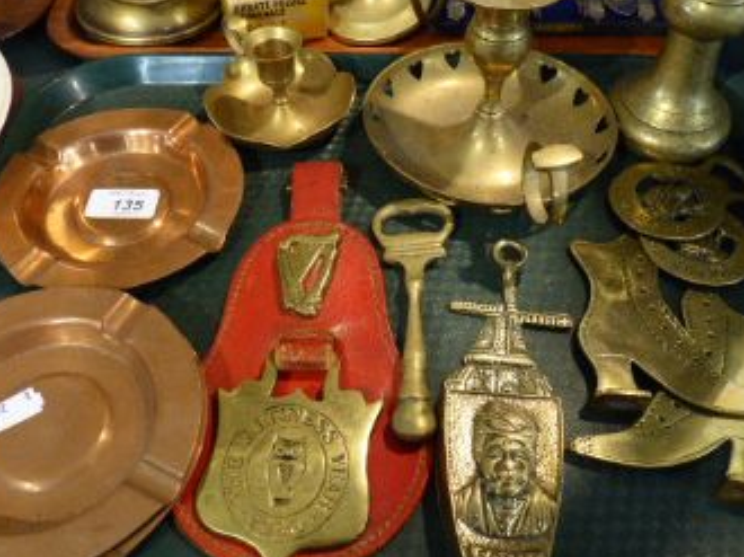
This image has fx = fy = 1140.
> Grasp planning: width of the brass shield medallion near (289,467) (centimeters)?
It measures about 7.0 centimeters.
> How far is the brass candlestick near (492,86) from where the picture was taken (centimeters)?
Roughly 54.7 centimeters from the viewpoint.
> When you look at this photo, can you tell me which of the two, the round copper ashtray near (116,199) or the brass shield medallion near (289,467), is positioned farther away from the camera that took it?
It's the round copper ashtray.
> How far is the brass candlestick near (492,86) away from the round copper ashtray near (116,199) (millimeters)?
Around 194 millimeters.
